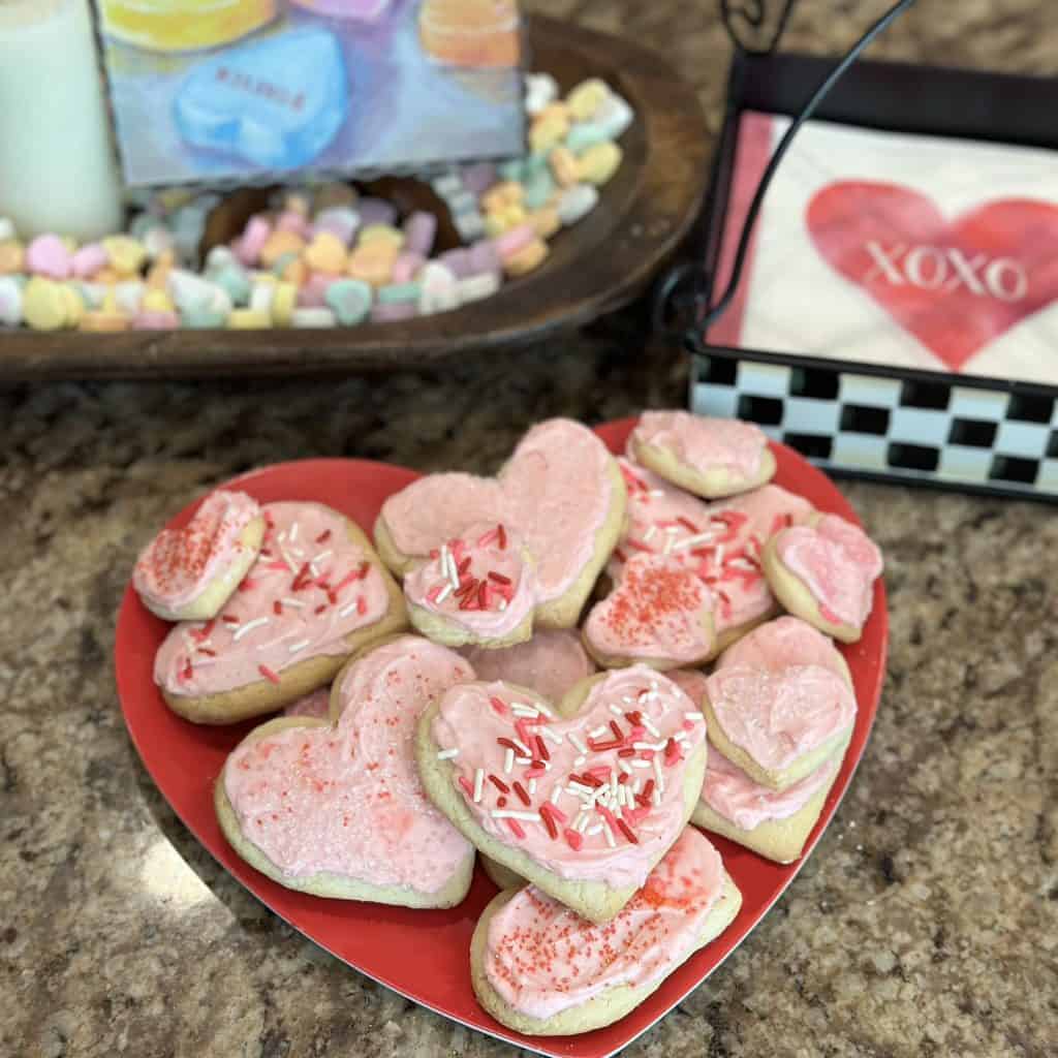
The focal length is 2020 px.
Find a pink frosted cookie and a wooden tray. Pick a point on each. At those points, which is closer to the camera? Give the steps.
Pink frosted cookie: at (568, 780), depth ≈ 61.7 cm
Wooden tray: at (487, 322), depth ≈ 74.3 cm
Comparison: 61.7 < 74.3
Closer to the camera: pink frosted cookie
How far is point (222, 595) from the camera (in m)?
0.68
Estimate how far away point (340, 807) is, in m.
0.63
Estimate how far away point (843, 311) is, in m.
0.78
